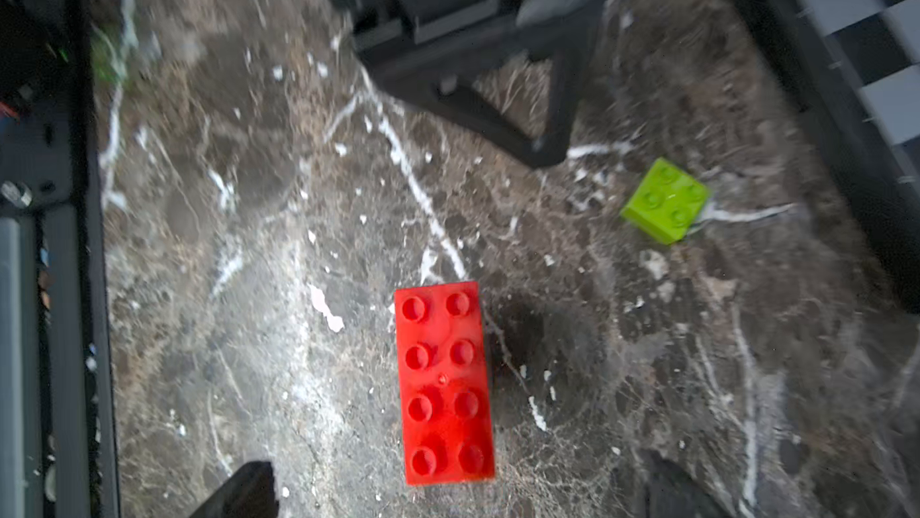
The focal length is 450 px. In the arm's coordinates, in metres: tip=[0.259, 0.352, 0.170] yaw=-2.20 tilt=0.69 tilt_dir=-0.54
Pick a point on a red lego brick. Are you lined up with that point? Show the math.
Red lego brick: at (443, 379)
Going straight down, the gripper lands at: (468, 423)
Gap right in the picture: about -0.009 m
Gap up in the picture: about 0.013 m
Picture right, in the arm's axes = (cos(yaw), sin(yaw)) = (cos(-2.20), sin(-2.20)) = (-0.589, -0.808)
Picture up, in the arm's axes = (-sin(yaw), cos(yaw)) = (0.808, -0.589)
Move = gap right * picture right + gap up * picture up = -0.009 * (-0.589, -0.808) + 0.013 * (0.808, -0.589) = (0.016, 0.000) m
Goal = tip + move = (0.259, 0.352) + (0.016, 0.000) = (0.275, 0.352) m
Length of the move = sqrt(0.016^2 + 0.000^2) = 0.016 m
Lined up (within 0.02 m)? 0.016 < 0.02, so yes
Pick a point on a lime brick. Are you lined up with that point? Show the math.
Lime brick: at (668, 200)
Going straight down, the gripper lands at: (468, 423)
Gap right in the picture: about 0.104 m
Gap up in the picture: about 0.095 m
Picture right, in the arm's axes = (cos(yaw), sin(yaw)) = (cos(-2.20), sin(-2.20)) = (-0.589, -0.808)
Picture up, in the arm's axes = (-sin(yaw), cos(yaw)) = (0.808, -0.589)
Move = gap right * picture right + gap up * picture up = 0.104 * (-0.589, -0.808) + 0.095 * (0.808, -0.589) = (0.016, -0.140) m
Goal = tip + move = (0.259, 0.352) + (0.016, -0.140) = (0.275, 0.212) m
Length of the move = sqrt(0.016^2 + (-0.140)^2) = 0.141 m
Lined up (within 0.02 m)? 0.141 >= 0.02, so no
